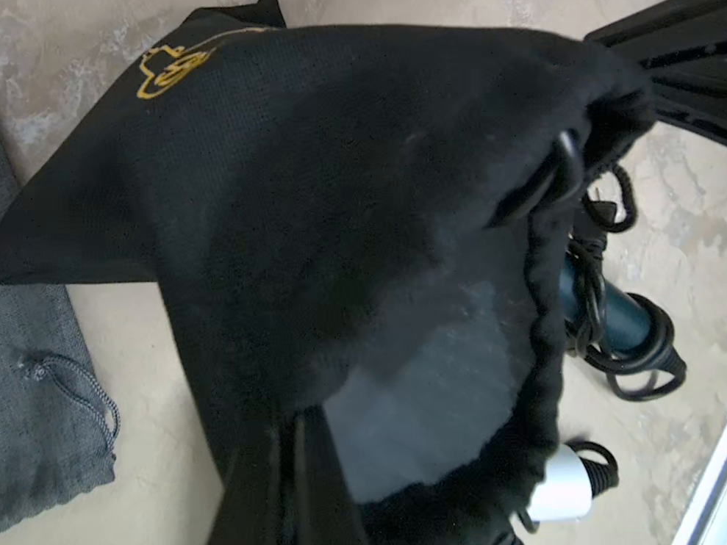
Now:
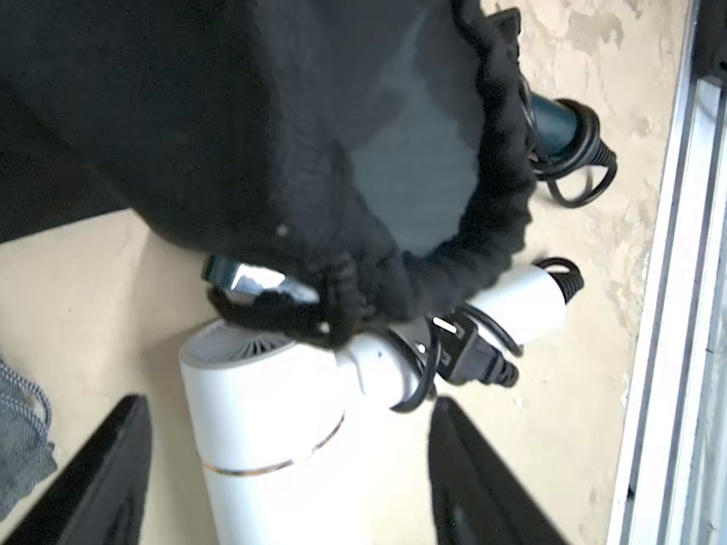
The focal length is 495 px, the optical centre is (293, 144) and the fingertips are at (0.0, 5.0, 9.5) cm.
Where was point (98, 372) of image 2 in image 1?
[161, 404]
